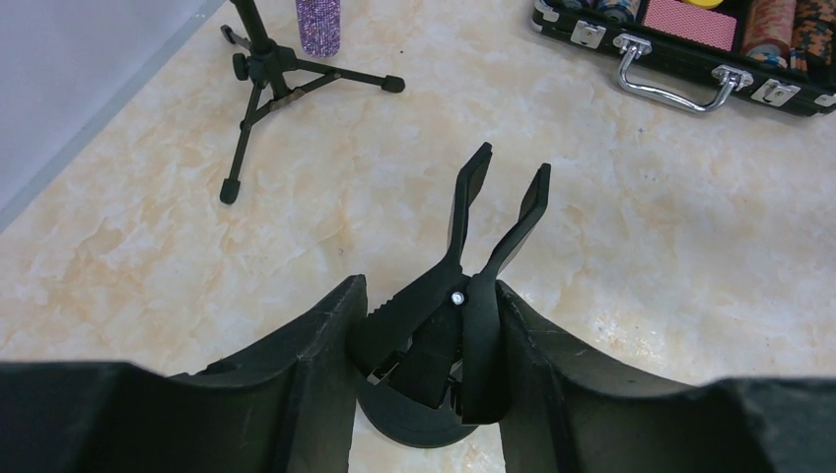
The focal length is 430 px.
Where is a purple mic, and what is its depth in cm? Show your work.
Position in the image: (314, 30)
Endpoints: (299, 28), (339, 28)
Apparent span = 339 - 299 = 40 px
Actual span ~ 3.5 cm
Depth = focal length * actual span / apparent span = 430 * 3.5 / 40 = 37.6 cm
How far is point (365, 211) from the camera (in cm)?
37.2
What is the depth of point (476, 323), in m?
0.115
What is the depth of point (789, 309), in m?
0.347
